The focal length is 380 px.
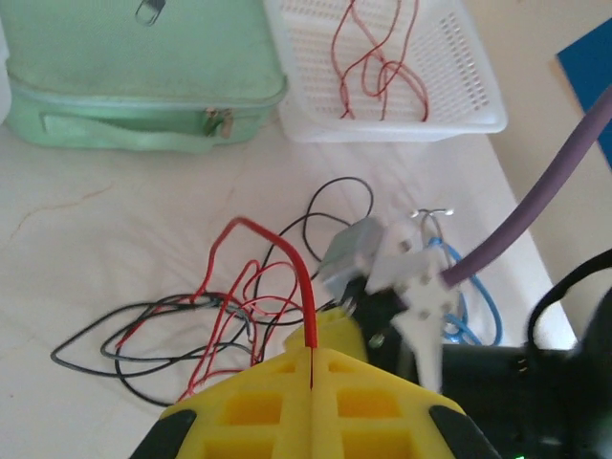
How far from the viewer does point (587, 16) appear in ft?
1.91

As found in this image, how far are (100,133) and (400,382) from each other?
13.42 inches

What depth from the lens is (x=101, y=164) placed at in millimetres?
364

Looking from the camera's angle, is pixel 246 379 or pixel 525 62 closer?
pixel 246 379

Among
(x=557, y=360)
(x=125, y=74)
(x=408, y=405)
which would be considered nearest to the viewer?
(x=408, y=405)

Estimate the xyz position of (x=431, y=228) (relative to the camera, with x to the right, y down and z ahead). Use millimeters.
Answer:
(182, -1, 546)

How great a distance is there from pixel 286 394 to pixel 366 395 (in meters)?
0.01

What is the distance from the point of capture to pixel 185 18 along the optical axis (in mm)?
354

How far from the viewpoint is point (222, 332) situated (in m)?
0.37

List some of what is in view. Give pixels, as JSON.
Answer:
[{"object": "single red strand", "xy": [292, 251]}]

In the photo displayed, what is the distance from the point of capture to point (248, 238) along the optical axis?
0.41m

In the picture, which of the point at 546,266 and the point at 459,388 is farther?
the point at 546,266

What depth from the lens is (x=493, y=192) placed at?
64.5 cm

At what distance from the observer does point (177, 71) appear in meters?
0.33

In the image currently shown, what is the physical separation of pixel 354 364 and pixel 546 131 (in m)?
0.74

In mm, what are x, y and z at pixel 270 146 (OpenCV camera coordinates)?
(-45, -100, 460)

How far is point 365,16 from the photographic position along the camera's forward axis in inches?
22.65

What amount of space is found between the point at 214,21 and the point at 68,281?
279mm
